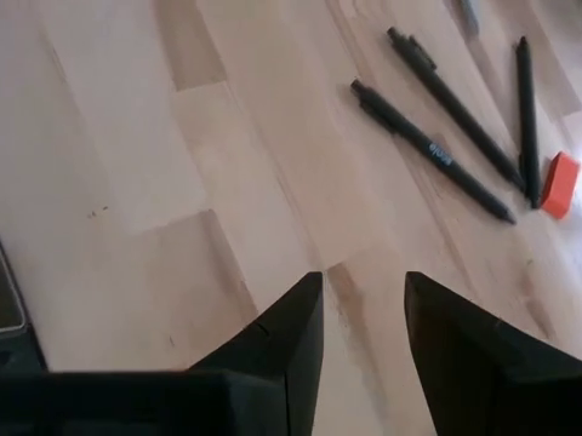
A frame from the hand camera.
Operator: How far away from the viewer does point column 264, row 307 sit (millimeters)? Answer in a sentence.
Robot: From where the picture was taken, point column 264, row 307 is about 210 millimeters away.
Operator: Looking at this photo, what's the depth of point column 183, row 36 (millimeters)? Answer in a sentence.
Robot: From the lens, point column 183, row 36 is about 234 millimeters away.
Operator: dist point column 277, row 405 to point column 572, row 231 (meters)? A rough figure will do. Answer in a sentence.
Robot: Point column 572, row 231 lies at a distance from point column 277, row 405 of about 0.31 meters.
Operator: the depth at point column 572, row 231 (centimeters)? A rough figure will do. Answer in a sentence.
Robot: Point column 572, row 231 is at a depth of 27 centimeters.
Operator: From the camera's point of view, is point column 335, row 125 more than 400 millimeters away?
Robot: No
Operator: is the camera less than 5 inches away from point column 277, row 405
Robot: Yes
